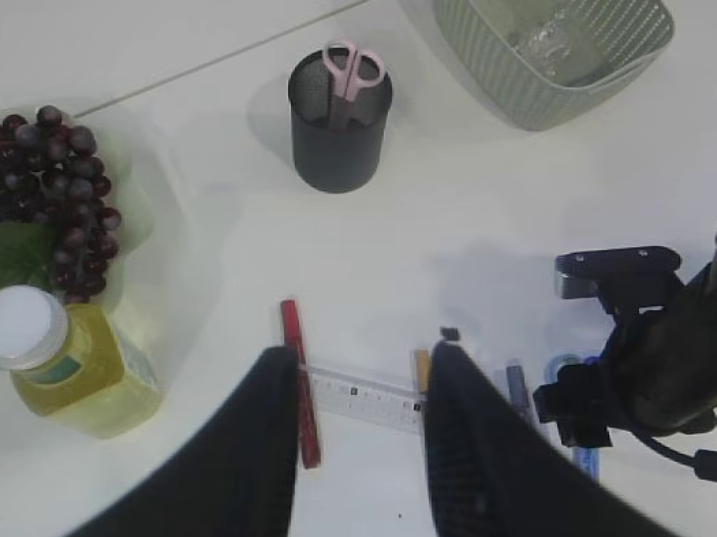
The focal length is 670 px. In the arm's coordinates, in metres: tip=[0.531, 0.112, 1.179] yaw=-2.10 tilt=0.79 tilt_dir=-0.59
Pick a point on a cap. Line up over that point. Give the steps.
Cap: at (21, 323)
Where the gripper would land: (321, 490)
Gap right in the picture ≈ -0.155 m
Gap up in the picture ≈ 0.069 m
Picture right, in the arm's axes = (cos(yaw), sin(yaw)) = (cos(-2.10), sin(-2.10)) = (-0.505, -0.863)
Picture up, in the arm's axes = (-sin(yaw), cos(yaw)) = (0.863, -0.505)
Move = gap right · picture right + gap up · picture up = -0.155 · (-0.505, -0.863) + 0.069 · (0.863, -0.505) = (0.138, 0.099) m
Target = tip + move = (0.531, 0.112) + (0.138, 0.099) = (0.669, 0.211) m
Distance to move = √(0.138² + 0.099²) = 0.170 m
Lined up before moving (within 0.02 m)? 0.170 ≥ 0.02, so no
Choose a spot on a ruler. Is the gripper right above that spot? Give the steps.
Ruler: at (373, 402)
Where the gripper would land: (321, 490)
Gap right in the picture ≈ 0.038 m
Gap up in the picture ≈ 0.064 m
Picture right, in the arm's axes = (cos(yaw), sin(yaw)) = (cos(-2.10), sin(-2.10)) = (-0.505, -0.863)
Picture up, in the arm's axes = (-sin(yaw), cos(yaw)) = (0.863, -0.505)
Move = gap right · picture right + gap up · picture up = 0.038 · (-0.505, -0.863) + 0.064 · (0.863, -0.505) = (0.036, -0.065) m
Target = tip + move = (0.531, 0.112) + (0.036, -0.065) = (0.567, 0.047) m
Distance to move = √(0.036² + (-0.065)²) = 0.074 m
Lined up (within 0.02 m)? 0.074 ≥ 0.02, so no
